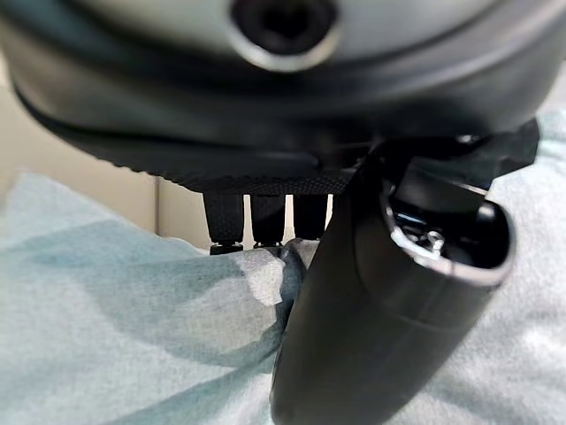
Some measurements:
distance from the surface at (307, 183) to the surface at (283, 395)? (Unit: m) ~0.079 metres
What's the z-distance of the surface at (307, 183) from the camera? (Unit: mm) ~80 millimetres
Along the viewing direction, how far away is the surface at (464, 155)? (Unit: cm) ~6.0 centimetres
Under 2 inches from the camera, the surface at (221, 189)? no
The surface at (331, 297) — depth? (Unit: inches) ~3.0 inches
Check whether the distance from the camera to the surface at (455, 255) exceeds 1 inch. yes
